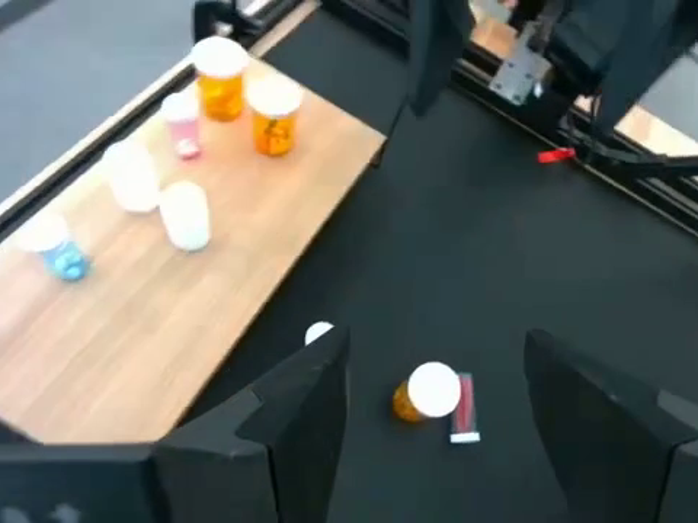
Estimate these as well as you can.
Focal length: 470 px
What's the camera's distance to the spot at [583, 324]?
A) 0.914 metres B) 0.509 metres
B) 0.509 metres
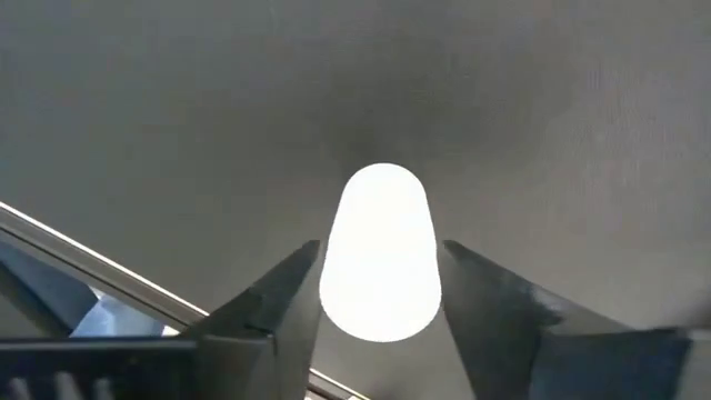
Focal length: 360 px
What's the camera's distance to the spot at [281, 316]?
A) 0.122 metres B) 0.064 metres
B) 0.064 metres
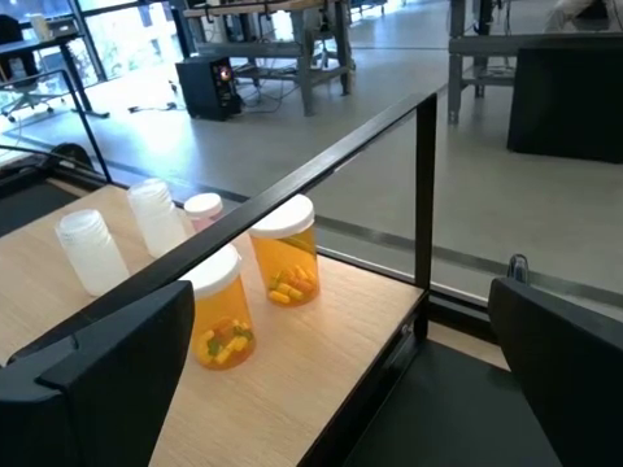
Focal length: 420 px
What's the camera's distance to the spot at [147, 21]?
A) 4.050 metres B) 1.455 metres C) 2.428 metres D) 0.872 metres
A) 4.050 metres
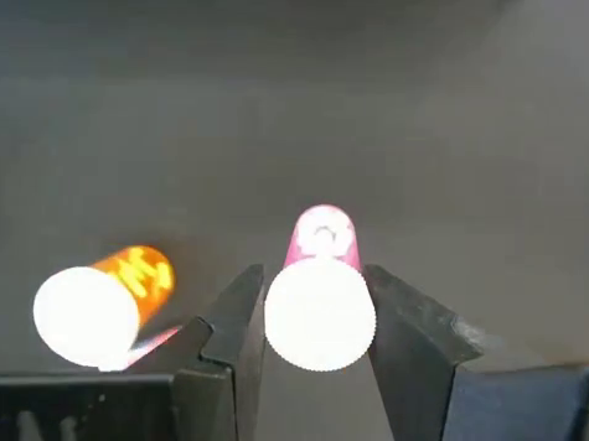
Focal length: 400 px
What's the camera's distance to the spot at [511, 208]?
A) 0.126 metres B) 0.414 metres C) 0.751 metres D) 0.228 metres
D) 0.228 metres
